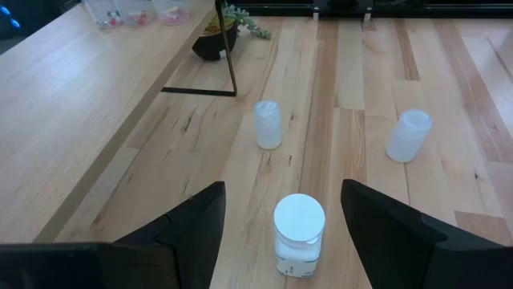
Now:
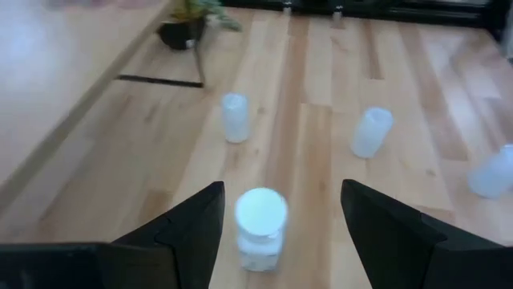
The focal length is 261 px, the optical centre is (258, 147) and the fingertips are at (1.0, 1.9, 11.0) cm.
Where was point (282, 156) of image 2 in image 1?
[316, 162]
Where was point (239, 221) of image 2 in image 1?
[276, 226]
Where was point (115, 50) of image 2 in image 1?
[159, 67]
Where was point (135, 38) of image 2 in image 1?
[176, 53]
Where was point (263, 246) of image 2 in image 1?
[301, 252]
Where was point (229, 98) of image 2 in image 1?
[261, 105]
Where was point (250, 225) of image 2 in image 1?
[287, 230]
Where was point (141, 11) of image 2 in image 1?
[180, 28]
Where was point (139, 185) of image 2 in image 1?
[179, 192]
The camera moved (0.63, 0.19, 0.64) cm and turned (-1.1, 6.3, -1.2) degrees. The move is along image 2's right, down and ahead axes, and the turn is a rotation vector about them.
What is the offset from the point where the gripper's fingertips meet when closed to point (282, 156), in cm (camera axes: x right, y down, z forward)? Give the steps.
Match in image 1: (316, 162)
Lens distortion: small
Without the rotation = (316, 162) rotated by (1.1, -6.3, 1.2) degrees = (286, 158)
Parallax in x = 286 - 282 = 4 px, too small to triangulate
Estimated depth ≈ 33.4 cm
Right of the camera = (x - centre x) * depth / focal length = (282 - 258) * 33.4 / 261 = 3.1 cm
Down from the camera = (y - centre y) * depth / focal length = (156 - 147) * 33.4 / 261 = 1.2 cm
Offset = (right, down, depth) - fingertips = (3.1, 1.2, 33.4) - (1.0, 1.9, 11.0) = (2.1, -0.7, 22.4) cm
Is that point where the fingertips would close? no
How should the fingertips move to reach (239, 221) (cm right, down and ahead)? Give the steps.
Match in image 1: (276, 226)
Lens distortion: small
Without the rotation = (276, 226) rotated by (1.1, -6.3, 1.2) degrees = (246, 221)
Parallax in x = 246 - 239 = 7 px, too small to triangulate
Estimated depth ≈ 19.2 cm
Right of the camera = (x - centre x) * depth / focal length = (239 - 258) * 19.2 / 261 = -1.4 cm
Down from the camera = (y - centre y) * depth / focal length = (221 - 147) * 19.2 / 261 = 5.4 cm
Offset = (right, down, depth) - fingertips = (-1.4, 5.4, 19.2) - (1.0, 1.9, 11.0) = (-2.4, 3.5, 8.2) cm
Is that point where the fingertips would close? no
